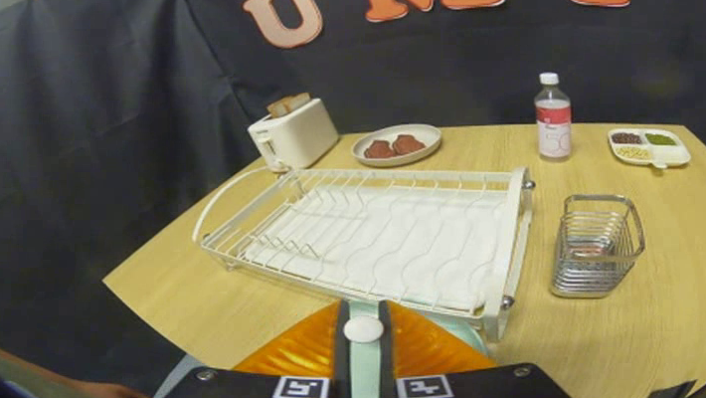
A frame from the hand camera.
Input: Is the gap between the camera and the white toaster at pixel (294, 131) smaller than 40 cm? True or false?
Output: false
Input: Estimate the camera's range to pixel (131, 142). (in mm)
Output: Maybe 895 mm.
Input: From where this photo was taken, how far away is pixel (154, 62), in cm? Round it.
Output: About 92 cm.
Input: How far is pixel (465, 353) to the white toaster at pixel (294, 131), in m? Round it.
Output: My estimate is 0.70 m.
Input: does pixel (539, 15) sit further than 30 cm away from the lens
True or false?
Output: true
